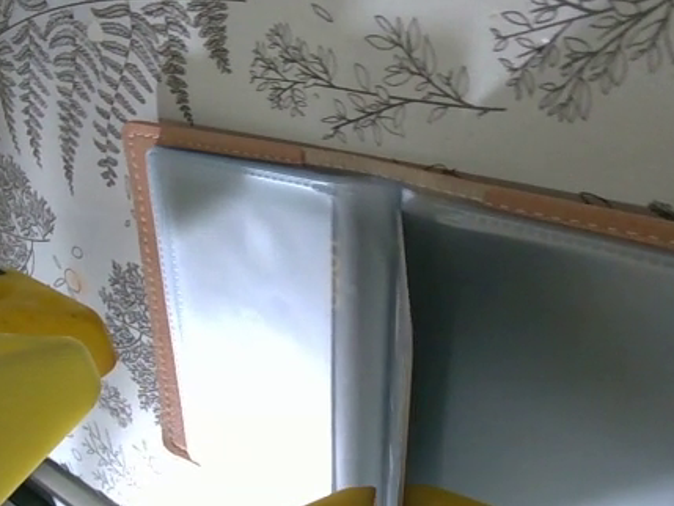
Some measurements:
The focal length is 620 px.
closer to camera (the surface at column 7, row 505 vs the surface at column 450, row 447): the surface at column 450, row 447
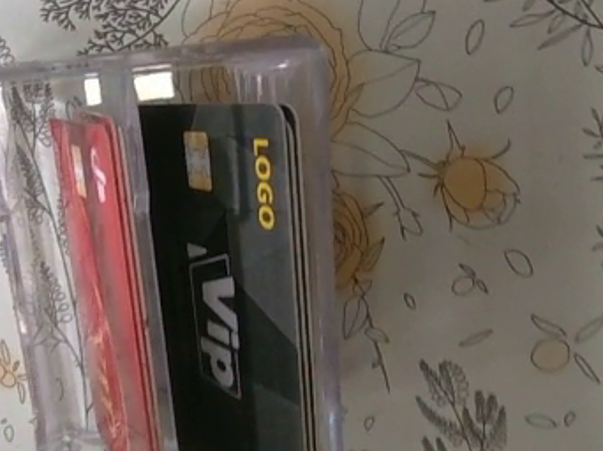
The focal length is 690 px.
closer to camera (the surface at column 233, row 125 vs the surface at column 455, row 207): the surface at column 233, row 125
